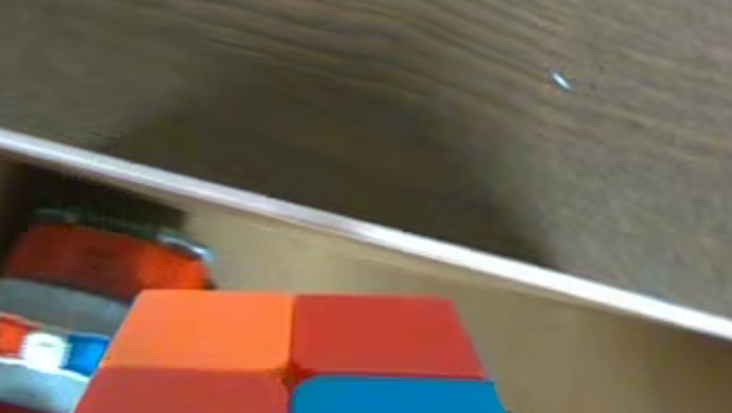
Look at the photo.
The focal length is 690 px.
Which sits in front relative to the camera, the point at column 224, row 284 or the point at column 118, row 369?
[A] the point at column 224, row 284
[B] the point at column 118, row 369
[B] the point at column 118, row 369
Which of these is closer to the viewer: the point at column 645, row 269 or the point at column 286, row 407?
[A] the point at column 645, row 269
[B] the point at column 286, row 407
[B] the point at column 286, row 407
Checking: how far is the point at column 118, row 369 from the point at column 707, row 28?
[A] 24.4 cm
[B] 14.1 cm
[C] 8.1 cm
[A] 24.4 cm
